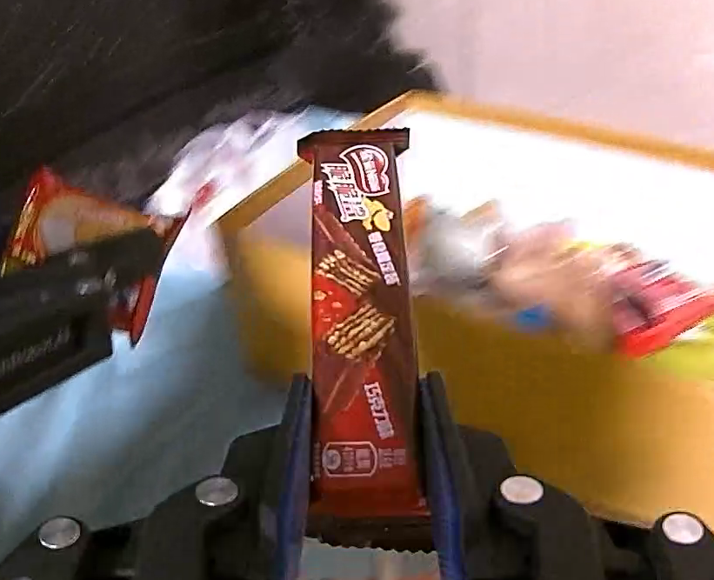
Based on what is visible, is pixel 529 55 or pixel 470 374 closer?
pixel 470 374

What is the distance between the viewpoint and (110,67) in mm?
424

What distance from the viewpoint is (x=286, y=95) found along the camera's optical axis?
1.954ft

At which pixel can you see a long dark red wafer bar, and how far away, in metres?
(360, 313), 0.130 metres

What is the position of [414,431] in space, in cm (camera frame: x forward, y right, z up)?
(11.5, 1.3, -3.1)

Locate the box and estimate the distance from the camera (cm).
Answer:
(551,409), 21.8 cm

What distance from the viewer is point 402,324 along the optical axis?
0.13 metres

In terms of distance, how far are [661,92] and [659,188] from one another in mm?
211

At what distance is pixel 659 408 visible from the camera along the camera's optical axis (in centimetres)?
18.5

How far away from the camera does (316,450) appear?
0.11 meters

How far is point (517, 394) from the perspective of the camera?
0.22 meters

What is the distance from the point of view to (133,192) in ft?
1.47

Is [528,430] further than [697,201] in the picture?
No

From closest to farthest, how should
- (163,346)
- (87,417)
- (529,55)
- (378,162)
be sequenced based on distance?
(378,162)
(87,417)
(163,346)
(529,55)

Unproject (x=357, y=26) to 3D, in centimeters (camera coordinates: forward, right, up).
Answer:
(54.5, 0.0, 29.2)

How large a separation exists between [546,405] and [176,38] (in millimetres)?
478

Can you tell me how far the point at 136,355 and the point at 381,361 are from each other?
30.7cm

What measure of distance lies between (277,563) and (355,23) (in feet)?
1.91

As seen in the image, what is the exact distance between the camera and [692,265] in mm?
364
